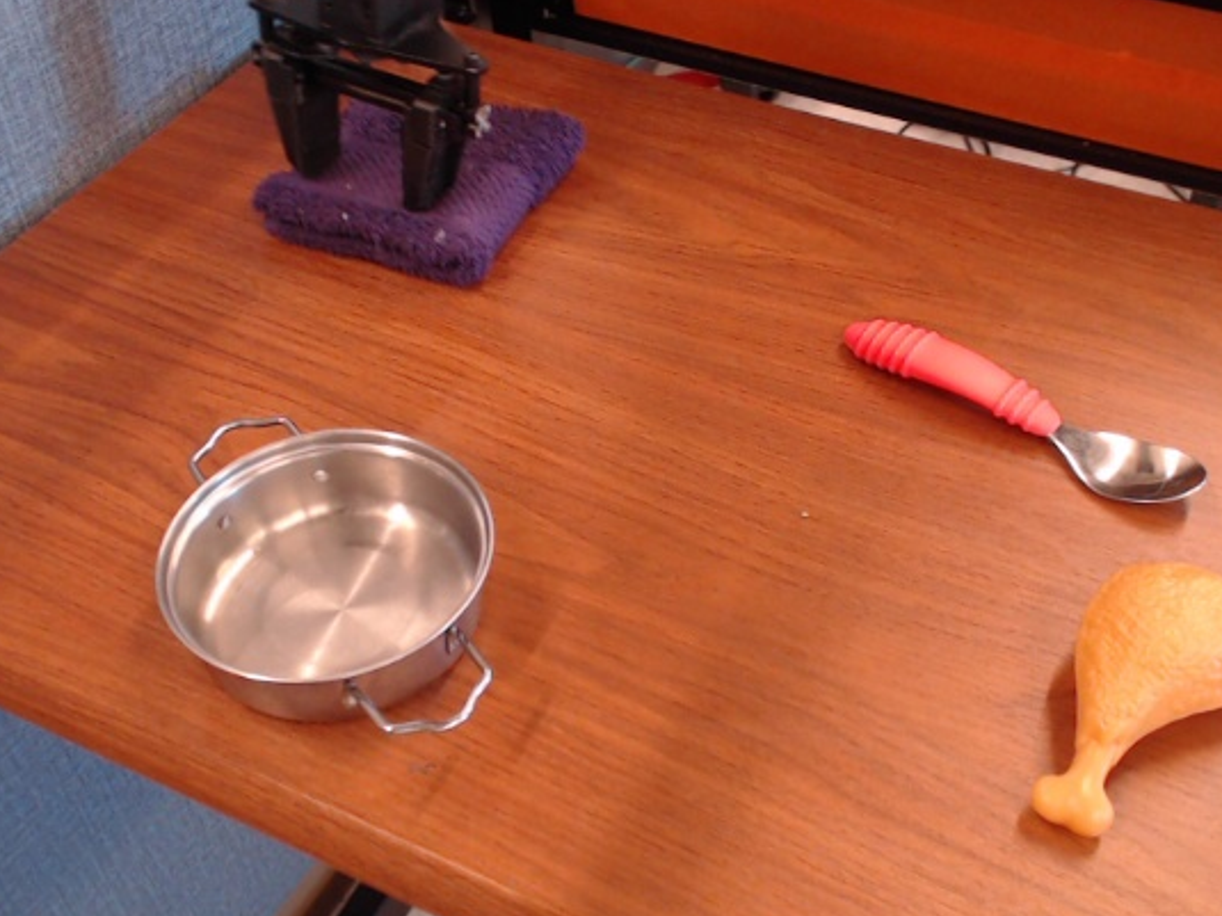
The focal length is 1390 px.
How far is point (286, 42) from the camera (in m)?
0.540
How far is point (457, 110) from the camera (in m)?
0.528
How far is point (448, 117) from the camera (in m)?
0.529
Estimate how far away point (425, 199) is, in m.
0.551
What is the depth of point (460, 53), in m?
0.520
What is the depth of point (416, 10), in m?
0.530
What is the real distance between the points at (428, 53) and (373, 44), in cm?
2.1
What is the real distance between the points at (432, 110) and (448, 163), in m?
0.043
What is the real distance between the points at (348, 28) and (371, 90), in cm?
2.8
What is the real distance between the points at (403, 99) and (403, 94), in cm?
0.2
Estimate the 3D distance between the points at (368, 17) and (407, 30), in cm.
2.2
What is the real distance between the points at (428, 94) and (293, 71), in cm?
5.8
